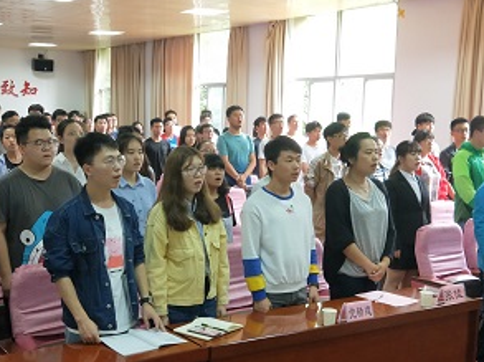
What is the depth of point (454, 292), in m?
3.221
